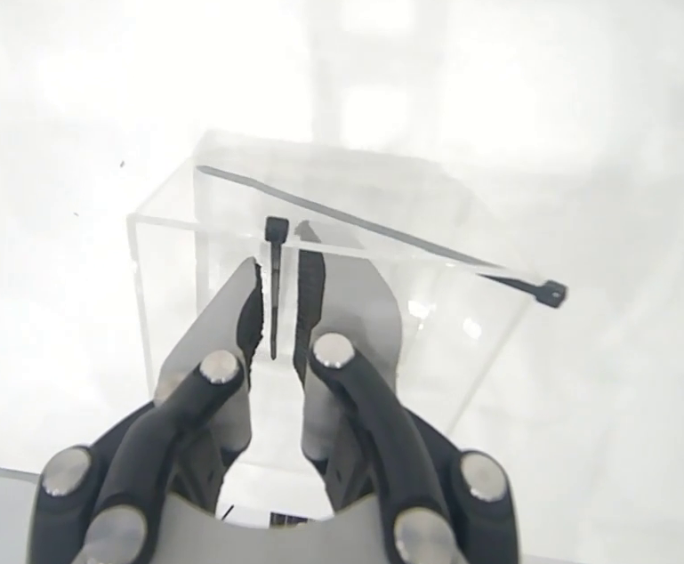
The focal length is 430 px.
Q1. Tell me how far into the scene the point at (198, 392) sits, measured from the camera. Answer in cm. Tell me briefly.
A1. That's 6.9 cm.

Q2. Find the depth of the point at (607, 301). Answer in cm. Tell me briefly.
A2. The point at (607, 301) sits about 14.0 cm away.

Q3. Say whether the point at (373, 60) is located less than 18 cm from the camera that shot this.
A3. yep

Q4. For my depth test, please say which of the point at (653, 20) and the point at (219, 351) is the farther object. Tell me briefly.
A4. My answer is the point at (653, 20).

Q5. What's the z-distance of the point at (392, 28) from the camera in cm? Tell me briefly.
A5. Roughly 9.4 cm from the viewpoint.

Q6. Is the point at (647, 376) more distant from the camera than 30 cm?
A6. nope

